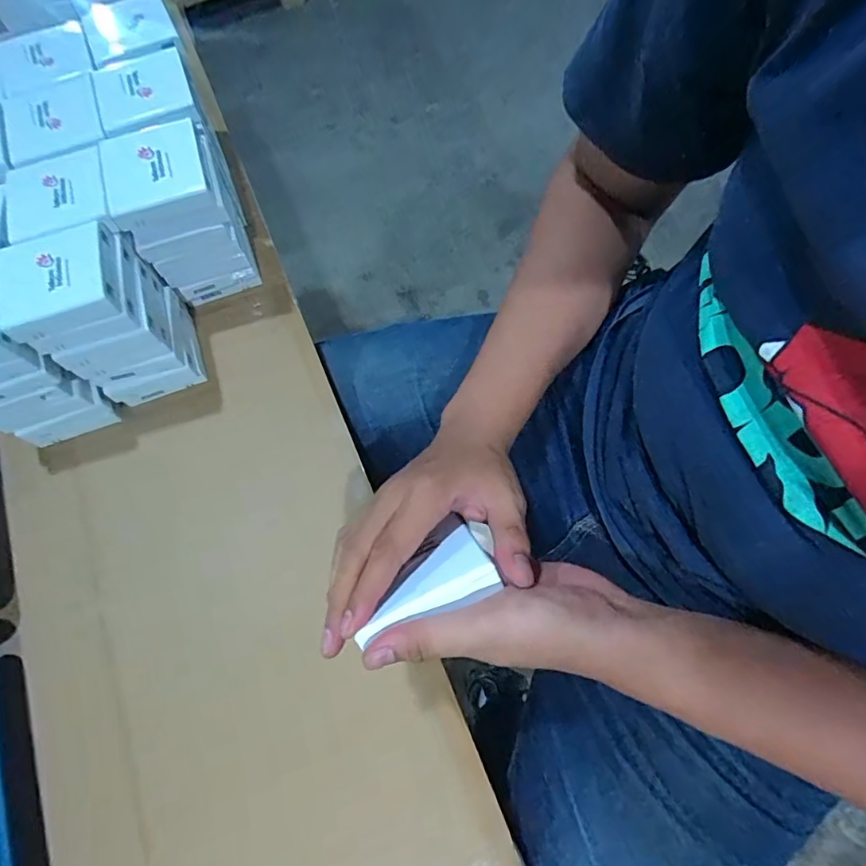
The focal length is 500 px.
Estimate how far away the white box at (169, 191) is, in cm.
44.9
